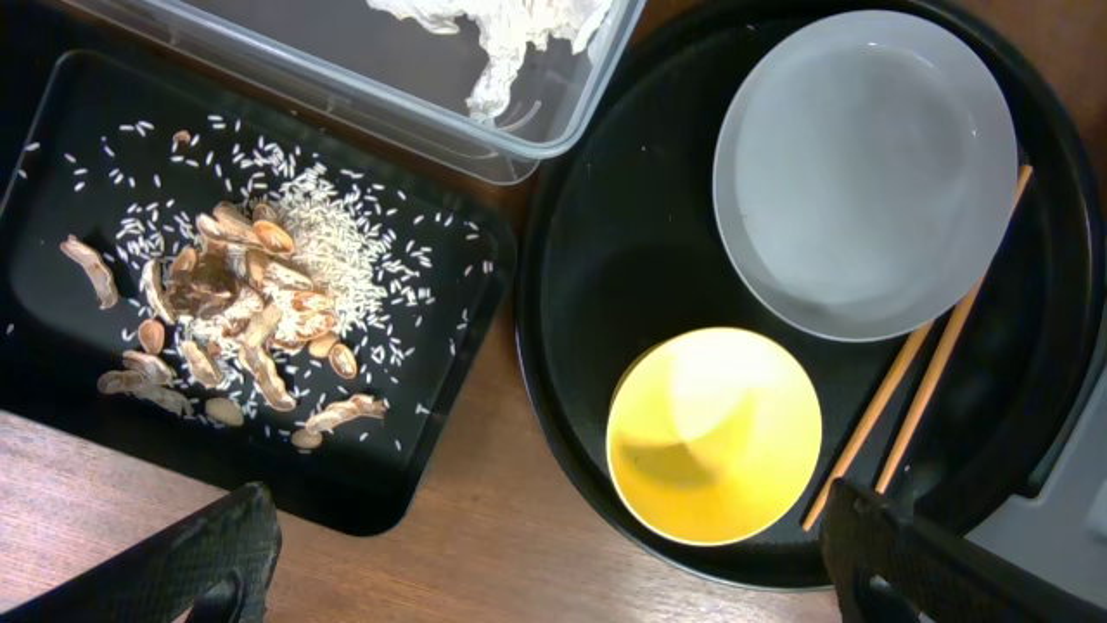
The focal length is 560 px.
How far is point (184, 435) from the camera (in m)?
0.309
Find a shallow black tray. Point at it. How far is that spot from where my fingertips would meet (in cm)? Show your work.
Where the fingertips would meet: pixel (550, 512), depth ~ 9.5 cm
Shallow black tray: pixel (343, 485), depth ~ 32.4 cm
Forward = object depth - fingertip depth = 32.4 - 9.5 = 22.9 cm
Right of the fingertips ~ -12.2 cm
Down from the fingertips ~ 6.6 cm
Total distance = sqrt(forward**2 + right**2 + down**2) = sqrt(22.9**2 + (-12.2)**2 + 6.6**2) = 26.8 cm
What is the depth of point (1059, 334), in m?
0.359
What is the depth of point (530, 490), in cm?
34.2
